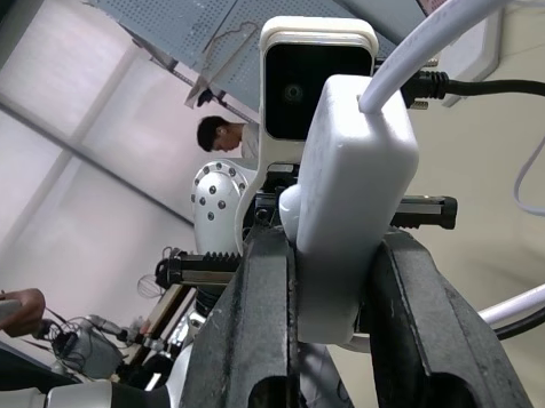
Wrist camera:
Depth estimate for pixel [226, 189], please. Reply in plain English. The range from the camera to pixel [226, 189] is 29.6 cm.
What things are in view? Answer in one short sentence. There is a dark gripper, a white block-shaped object with a cord, some cables, white robot arm parts, a perforated blue-grey panel and a dark-haired person.
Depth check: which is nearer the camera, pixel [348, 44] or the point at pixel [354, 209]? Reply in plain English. Looking at pixel [348, 44] and the point at pixel [354, 209], the camera sits closer to the point at pixel [354, 209].
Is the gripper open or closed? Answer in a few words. Closed around a white object
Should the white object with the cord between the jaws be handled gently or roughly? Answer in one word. Gently
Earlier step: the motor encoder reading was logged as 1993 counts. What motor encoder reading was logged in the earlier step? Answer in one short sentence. The motor encoder reading was 1993 counts.
